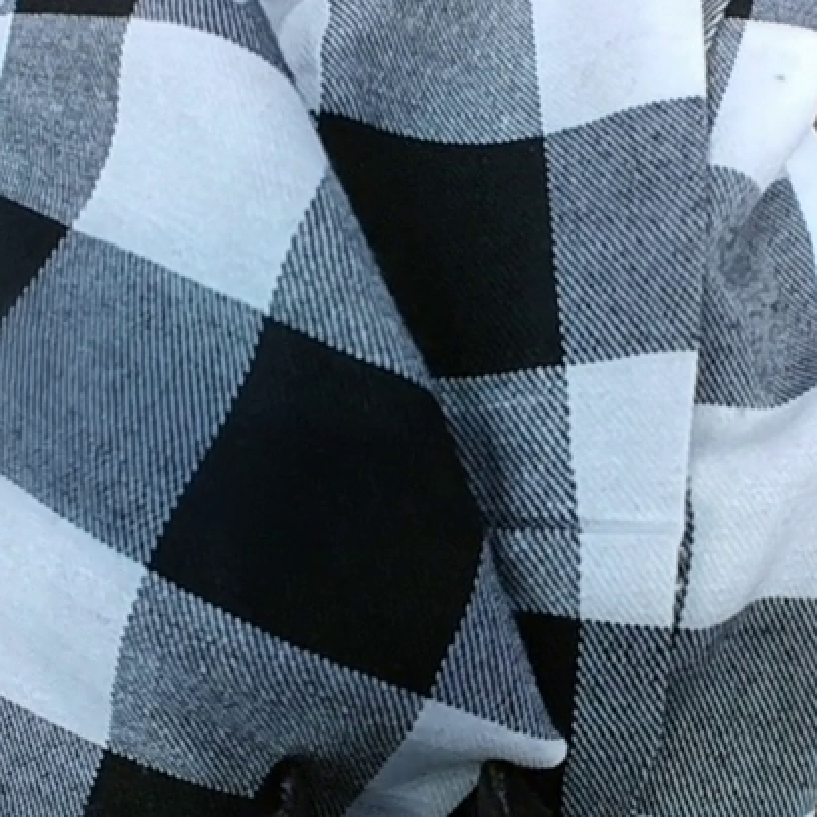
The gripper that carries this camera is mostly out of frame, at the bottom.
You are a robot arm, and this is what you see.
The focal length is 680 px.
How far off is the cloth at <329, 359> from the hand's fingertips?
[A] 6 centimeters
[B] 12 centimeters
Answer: A
